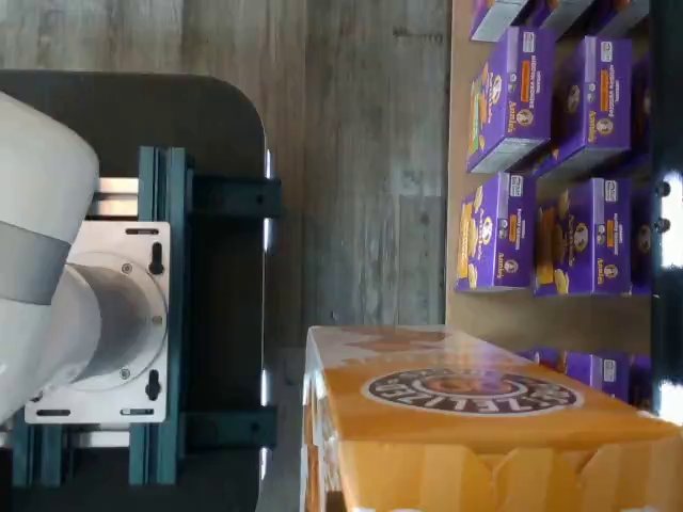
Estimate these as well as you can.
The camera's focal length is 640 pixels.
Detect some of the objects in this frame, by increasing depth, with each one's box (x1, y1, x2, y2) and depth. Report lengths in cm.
1. purple snack box: [598, 351, 630, 403], 76.7 cm
2. purple snack box: [456, 173, 536, 291], 77.4 cm
3. purple snack box: [562, 352, 603, 390], 78.3 cm
4. purple snack box: [466, 27, 554, 173], 78.5 cm
5. purple snack box: [534, 36, 632, 179], 79.0 cm
6. purple snack box: [631, 187, 652, 295], 79.7 cm
7. purple snack box: [629, 355, 653, 410], 80.0 cm
8. purple snack box: [536, 178, 631, 295], 80.8 cm
9. purple snack box: [518, 348, 560, 371], 90.7 cm

